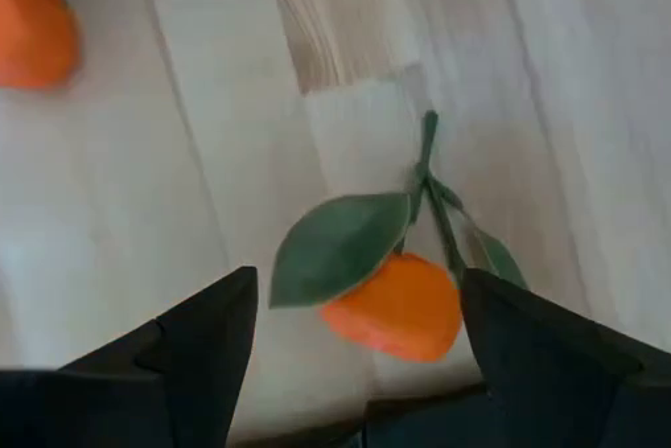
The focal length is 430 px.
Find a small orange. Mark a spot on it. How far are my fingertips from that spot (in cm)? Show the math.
Where the fingertips would meet: at (363, 283), depth: about 10.9 cm
Small orange: at (396, 315), depth: about 12.9 cm
Ahead = object depth - fingertip depth = 12.9 - 10.9 = 2.0 cm
Right of the fingertips: about 1.2 cm
Down from the fingertips: about 1.3 cm
Straight-line distance = sqrt(ahead^2 + right^2 + down^2) = sqrt(2.0^2 + 1.2^2 + 1.3^2) = 2.7 cm
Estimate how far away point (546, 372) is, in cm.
7.2
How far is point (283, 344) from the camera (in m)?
0.166
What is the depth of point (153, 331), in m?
0.070
